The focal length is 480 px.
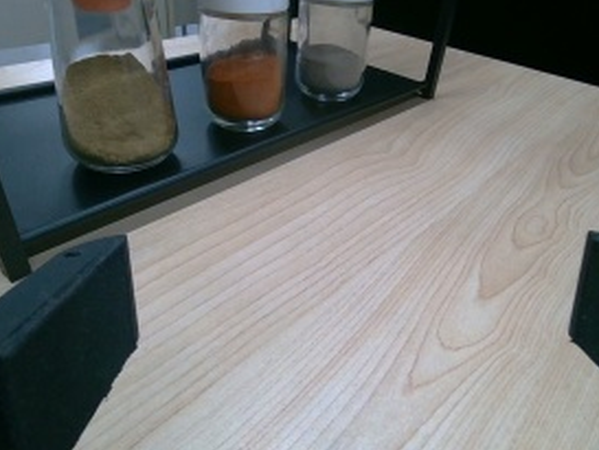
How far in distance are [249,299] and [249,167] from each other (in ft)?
0.43

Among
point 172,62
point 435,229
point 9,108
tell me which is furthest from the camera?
point 172,62

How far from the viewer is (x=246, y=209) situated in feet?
0.96

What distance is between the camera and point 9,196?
27.5 centimetres

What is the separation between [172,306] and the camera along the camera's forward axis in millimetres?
221

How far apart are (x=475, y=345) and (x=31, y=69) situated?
1.521 ft

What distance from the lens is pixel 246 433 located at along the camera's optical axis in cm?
17.1

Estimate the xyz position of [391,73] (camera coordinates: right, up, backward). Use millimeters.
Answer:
(98, 162, -508)

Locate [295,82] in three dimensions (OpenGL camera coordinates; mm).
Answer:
(-4, 138, -460)

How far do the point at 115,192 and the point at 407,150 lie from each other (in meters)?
0.22

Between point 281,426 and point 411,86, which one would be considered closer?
point 281,426

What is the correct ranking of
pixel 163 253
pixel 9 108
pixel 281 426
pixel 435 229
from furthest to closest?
1. pixel 9 108
2. pixel 435 229
3. pixel 163 253
4. pixel 281 426

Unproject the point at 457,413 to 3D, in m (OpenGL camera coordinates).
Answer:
(0.062, -0.074, -0.185)

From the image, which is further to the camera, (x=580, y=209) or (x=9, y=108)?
(x=9, y=108)

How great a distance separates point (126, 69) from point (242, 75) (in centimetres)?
9.4

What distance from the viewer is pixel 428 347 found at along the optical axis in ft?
0.69

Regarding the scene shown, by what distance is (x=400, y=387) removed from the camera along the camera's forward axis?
0.19 meters

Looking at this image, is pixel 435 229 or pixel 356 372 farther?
pixel 435 229

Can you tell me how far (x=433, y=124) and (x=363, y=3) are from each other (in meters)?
0.12

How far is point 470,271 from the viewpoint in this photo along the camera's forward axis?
25.9 centimetres

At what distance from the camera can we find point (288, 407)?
0.18 m

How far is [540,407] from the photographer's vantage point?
0.626 feet

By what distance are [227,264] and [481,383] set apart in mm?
132
